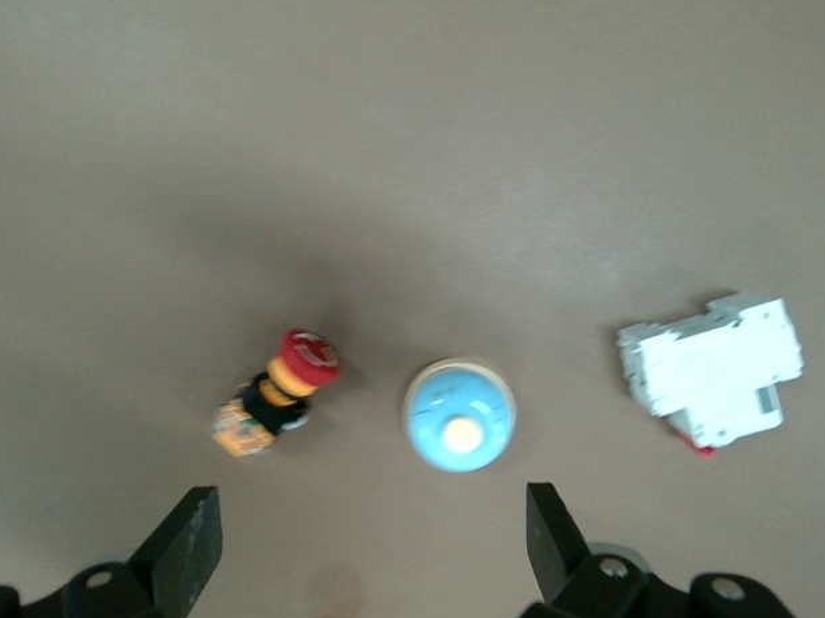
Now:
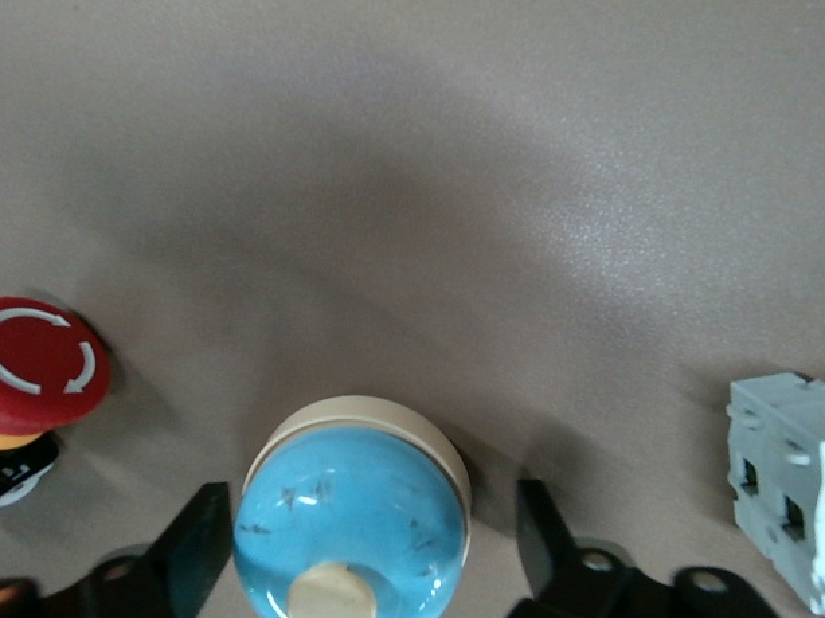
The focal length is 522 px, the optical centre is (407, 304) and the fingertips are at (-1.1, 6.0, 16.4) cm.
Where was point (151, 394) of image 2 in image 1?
[353, 371]
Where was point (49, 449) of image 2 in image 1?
[305, 404]
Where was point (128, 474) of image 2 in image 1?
[343, 415]
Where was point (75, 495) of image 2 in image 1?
[315, 429]
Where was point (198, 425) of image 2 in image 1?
[377, 383]
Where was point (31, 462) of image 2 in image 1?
[302, 409]
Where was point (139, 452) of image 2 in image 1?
[348, 402]
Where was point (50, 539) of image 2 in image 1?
[301, 454]
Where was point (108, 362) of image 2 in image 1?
[334, 356]
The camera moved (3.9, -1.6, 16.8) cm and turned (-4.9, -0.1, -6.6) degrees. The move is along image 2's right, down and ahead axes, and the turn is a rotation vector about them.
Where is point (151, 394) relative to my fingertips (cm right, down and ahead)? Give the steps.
Same point in image 1: (353, 371)
Lens distortion: small
With the camera's turn undone = (353, 371) rotated by (4.9, 0.1, 6.6) degrees = (350, 320)
Parallax in x = 350 - 151 = 199 px
Pixels from centre = 350 - 407 = -57 px
Depth = (focal length * move right - pixels from centre * move ahead) / parallax = (522 * 3.9 - (-57) * 16.8) / 199 = (2035.8 - (-957.6)) / 199 = 2993.4 / 199 = 15.0 cm
Right of the camera = (x - centre x) * depth / focal length = (151 - 407) * 15.0 / 522 = -7.4 cm
Down from the camera = (y - centre y) * depth / focal length = (394 - 304) * 15.0 / 522 = 2.6 cm
From the fingertips = (right, down, depth) - fingertips = (-7.4, 2.6, 15.0) - (-1.1, 6.0, 16.4) = (-6.3, -3.4, -1.4) cm
Between the fingers? no
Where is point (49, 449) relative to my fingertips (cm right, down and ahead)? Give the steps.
Same point in image 1: (305, 404)
Lens distortion: small
With the camera's turn undone = (305, 404) rotated by (4.9, 0.1, 6.6) degrees = (299, 346)
Parallax in x = 299 - 49 = 250 px
Pixels from centre = 299 - 407 = -108 px
Depth = (focal length * move right - pixels from centre * move ahead) / parallax = (522 * 3.9 - (-108) * 16.8) / 250 = (2035.8 - (-1814.4)) / 250 = 3850.2 / 250 = 15.4 cm
Right of the camera = (x - centre x) * depth / focal length = (49 - 407) * 15.4 / 522 = -10.6 cm
Down from the camera = (y - centre y) * depth / focal length = (449 - 304) * 15.4 / 522 = 4.3 cm
From the fingertips = (right, down, depth) - fingertips = (-10.6, 4.3, 15.4) - (-1.1, 6.0, 16.4) = (-9.5, -1.7, -1.0) cm
Between the fingers? no
